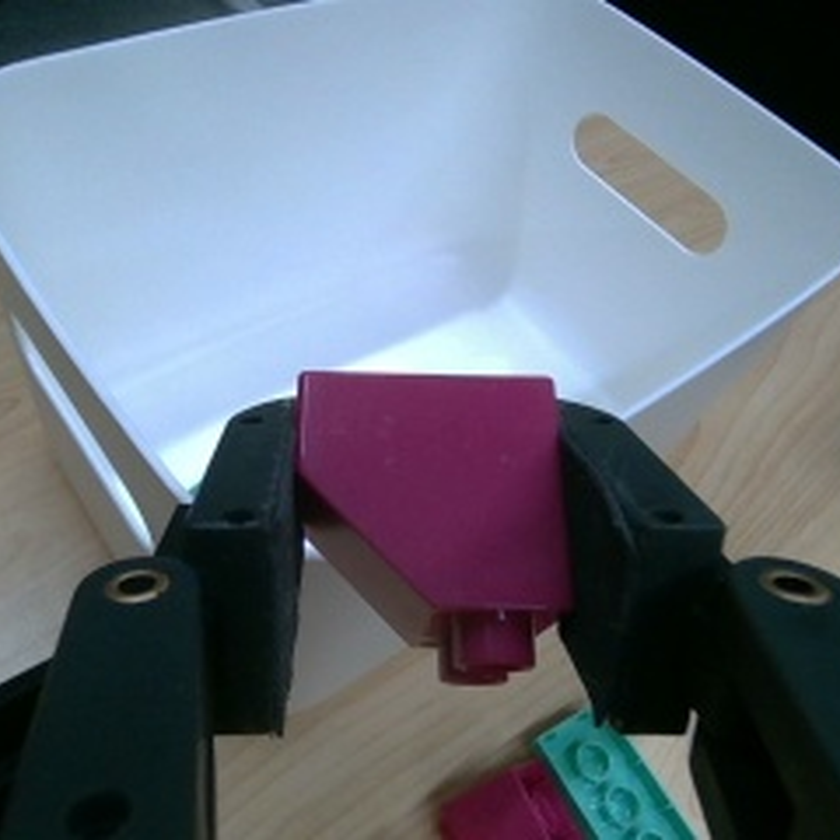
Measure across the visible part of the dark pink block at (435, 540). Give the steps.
Physical size ≈ 3.4 cm
Edge pixels: (435, 376), (435, 645)
Size in the image = 645 - 376 = 269 px
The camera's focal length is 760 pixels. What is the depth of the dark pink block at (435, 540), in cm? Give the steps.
Depth = focal length × physical size / size in the image = 760 × 3.4 / 269 = 9.6 cm
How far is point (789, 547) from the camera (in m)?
0.348
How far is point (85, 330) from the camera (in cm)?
30.0
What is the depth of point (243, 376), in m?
0.341
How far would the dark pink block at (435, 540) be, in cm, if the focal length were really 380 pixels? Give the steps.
Depth = focal length × physical size / size in the image = 380 × 3.4 / 269 = 4.8 cm
